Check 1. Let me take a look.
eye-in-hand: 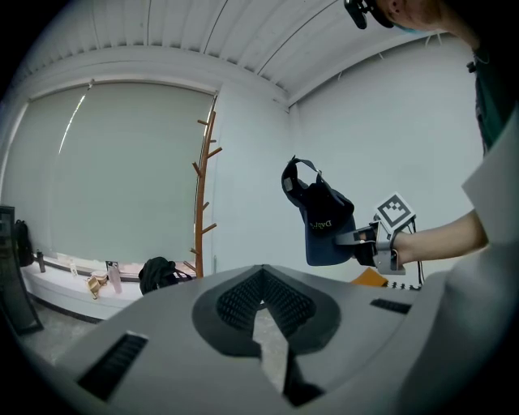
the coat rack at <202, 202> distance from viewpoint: 522 millimeters
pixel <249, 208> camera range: 1098 millimeters
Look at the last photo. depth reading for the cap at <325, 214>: 272 millimeters
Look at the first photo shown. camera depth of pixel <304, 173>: 1288 millimeters
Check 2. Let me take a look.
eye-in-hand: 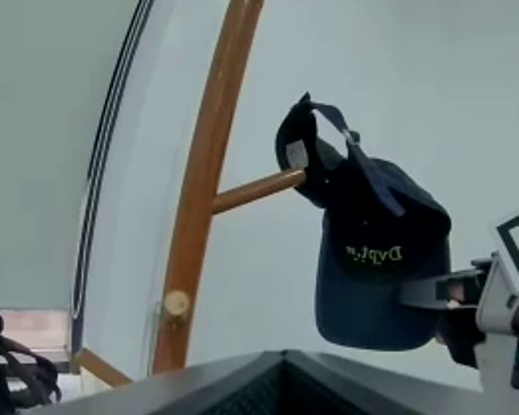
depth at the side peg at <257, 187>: 254 millimeters
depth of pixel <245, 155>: 756 millimeters
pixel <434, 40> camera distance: 1058 millimeters
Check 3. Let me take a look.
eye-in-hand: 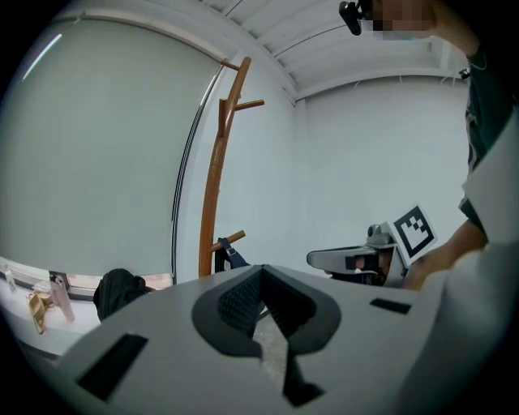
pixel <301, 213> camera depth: 1165 millimeters
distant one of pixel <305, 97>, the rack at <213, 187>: pixel <305, 97>
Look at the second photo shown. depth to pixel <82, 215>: 677 millimeters
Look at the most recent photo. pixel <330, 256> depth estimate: 159 millimeters
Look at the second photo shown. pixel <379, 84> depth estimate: 1057 millimeters
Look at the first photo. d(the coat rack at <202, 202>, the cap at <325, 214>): 488 millimeters
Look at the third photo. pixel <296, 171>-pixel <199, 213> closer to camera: pixel <199, 213>
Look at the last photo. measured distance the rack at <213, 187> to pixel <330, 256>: 247 millimeters
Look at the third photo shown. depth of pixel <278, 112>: 1039 millimeters
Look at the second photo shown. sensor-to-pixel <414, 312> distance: 289 millimeters
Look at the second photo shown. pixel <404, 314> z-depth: 291 millimeters
